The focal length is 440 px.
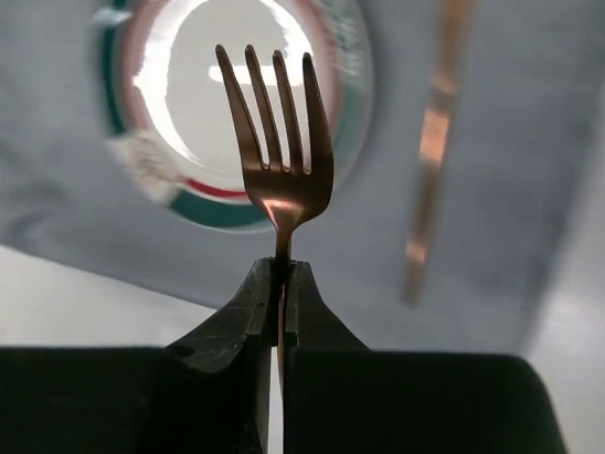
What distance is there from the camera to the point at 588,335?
0.265 m

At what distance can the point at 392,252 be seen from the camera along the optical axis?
0.289 meters

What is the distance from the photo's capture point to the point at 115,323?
41.7 cm

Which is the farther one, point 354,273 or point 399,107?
point 354,273

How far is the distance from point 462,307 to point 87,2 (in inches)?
13.34

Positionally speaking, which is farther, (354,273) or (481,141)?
(354,273)

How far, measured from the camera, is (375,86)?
0.257m

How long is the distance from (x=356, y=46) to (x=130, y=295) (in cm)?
29.2

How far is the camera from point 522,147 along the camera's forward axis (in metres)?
0.240

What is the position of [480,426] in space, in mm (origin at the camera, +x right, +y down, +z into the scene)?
(12, 14, 30)

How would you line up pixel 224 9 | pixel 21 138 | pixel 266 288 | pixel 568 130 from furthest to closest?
pixel 21 138, pixel 224 9, pixel 568 130, pixel 266 288

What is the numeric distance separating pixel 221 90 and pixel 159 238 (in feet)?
0.446

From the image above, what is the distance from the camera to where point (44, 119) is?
1.186 ft

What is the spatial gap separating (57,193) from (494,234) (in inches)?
14.08

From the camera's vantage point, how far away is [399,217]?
0.279 metres

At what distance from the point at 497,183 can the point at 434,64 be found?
78mm

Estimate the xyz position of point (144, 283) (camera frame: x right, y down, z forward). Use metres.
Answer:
(-0.138, 0.049, 0.378)

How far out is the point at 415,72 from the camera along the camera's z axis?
0.811 feet

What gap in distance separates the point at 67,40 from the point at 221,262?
0.208 m

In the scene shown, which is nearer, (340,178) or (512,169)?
(512,169)

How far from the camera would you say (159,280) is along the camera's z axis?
0.370 metres

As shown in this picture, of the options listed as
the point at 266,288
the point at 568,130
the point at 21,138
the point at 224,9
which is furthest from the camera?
the point at 21,138

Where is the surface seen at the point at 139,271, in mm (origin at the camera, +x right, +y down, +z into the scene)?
(-141, 38, 375)
